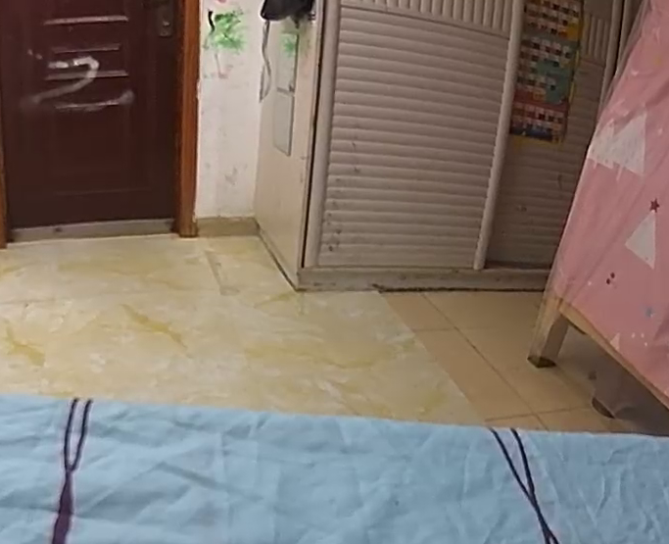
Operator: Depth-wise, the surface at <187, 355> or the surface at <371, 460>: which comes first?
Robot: the surface at <371, 460>
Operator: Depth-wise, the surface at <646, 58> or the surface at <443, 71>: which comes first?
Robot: the surface at <646, 58>
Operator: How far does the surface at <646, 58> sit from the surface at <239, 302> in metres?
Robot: roughly 1.57 meters
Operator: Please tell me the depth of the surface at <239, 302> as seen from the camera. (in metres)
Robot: roughly 2.06 meters
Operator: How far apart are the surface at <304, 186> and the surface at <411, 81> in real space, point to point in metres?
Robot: roughly 0.53 meters
